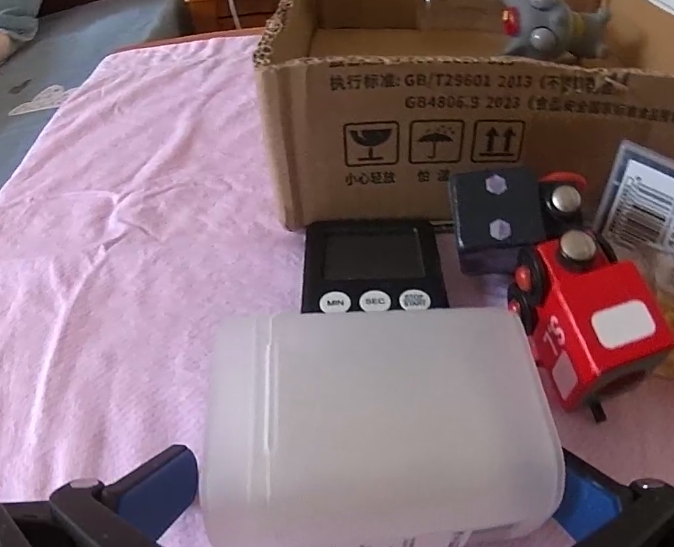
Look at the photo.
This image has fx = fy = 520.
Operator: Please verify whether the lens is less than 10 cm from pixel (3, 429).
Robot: No.
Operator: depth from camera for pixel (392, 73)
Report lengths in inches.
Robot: Approx. 6.7 in.
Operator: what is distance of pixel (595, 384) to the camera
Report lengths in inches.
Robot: Approx. 4.9 in.
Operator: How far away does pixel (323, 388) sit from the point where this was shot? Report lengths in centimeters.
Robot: Approx. 11.6 cm.
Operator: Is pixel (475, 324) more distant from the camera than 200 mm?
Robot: No.
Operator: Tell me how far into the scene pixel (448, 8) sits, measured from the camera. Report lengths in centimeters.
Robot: Approx. 33.6 cm.
